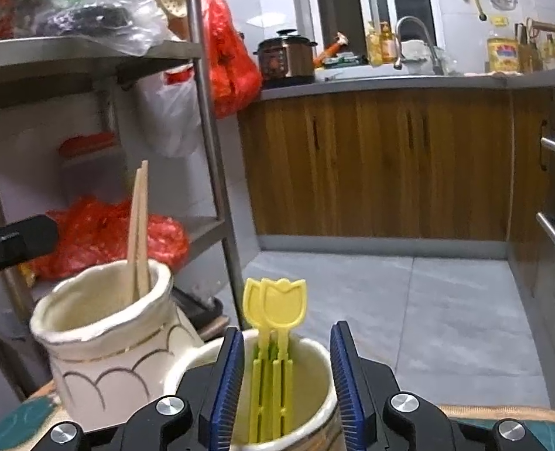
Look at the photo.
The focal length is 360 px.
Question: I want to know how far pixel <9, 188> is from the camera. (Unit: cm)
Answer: 68.0 centimeters

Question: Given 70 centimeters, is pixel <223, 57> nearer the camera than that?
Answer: No

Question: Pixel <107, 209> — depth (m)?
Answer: 0.656 meters

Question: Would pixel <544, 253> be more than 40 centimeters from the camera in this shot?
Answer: Yes

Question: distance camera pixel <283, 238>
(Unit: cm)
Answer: 179.1 centimeters

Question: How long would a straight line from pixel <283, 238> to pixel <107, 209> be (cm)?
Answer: 119.6 centimeters

